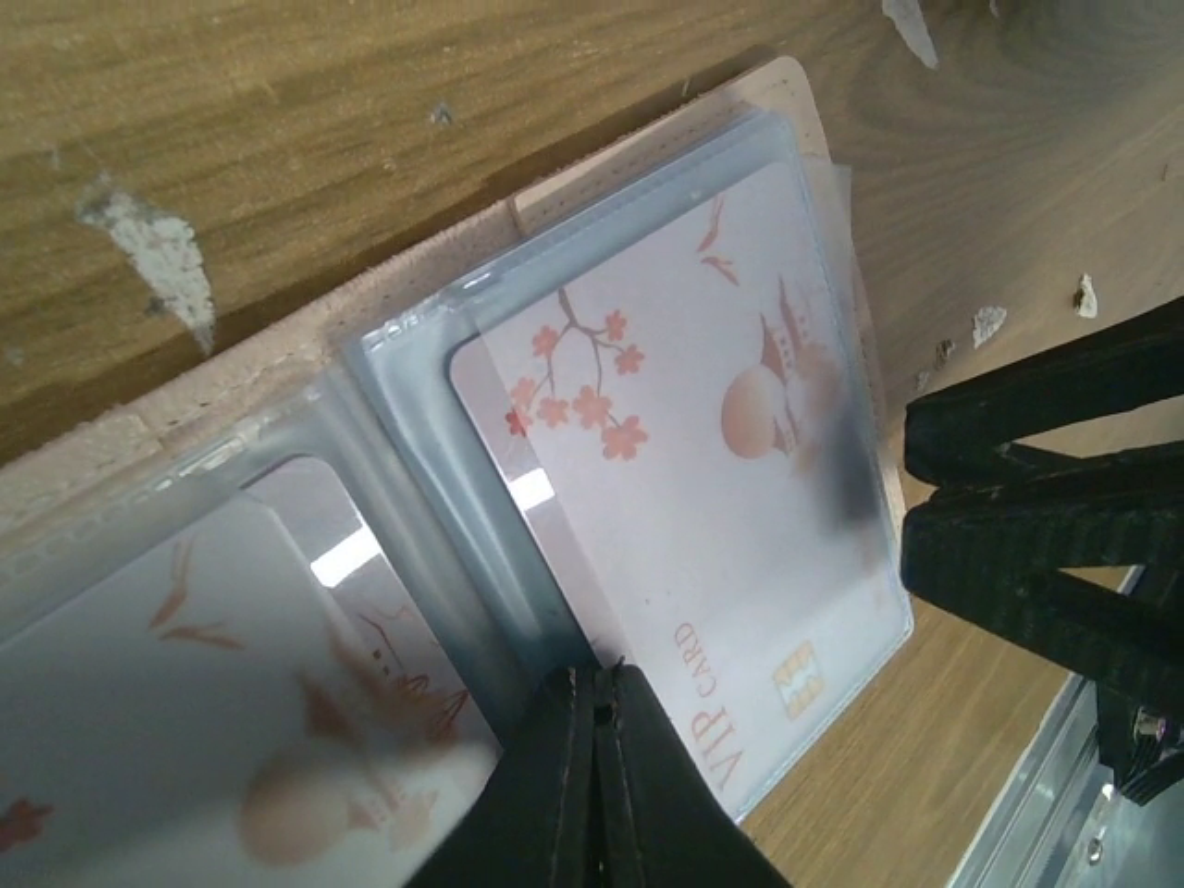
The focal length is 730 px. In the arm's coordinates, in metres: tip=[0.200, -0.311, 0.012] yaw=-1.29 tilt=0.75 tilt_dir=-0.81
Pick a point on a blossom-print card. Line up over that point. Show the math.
Blossom-print card: at (672, 407)
Going straight down, the gripper lands at: (566, 695)
Error right in the picture ≈ 0.008 m
Error up in the picture ≈ 0.039 m
Picture right, in the arm's axes = (cos(yaw), sin(yaw)) = (cos(-1.29), sin(-1.29)) = (0.277, -0.961)
Picture up, in the arm's axes = (-sin(yaw), cos(yaw)) = (0.961, 0.277)
Move = error right * picture right + error up * picture up = 0.008 * (0.277, -0.961) + 0.039 * (0.961, 0.277) = (0.040, 0.003) m
Goal = tip + move = (0.200, -0.311) + (0.040, 0.003) = (0.240, -0.308) m
Length of the move = sqrt(0.040^2 + 0.003^2) = 0.040 m
Lined up before the move (within 0.02 m)? 0.040 >= 0.02, so no
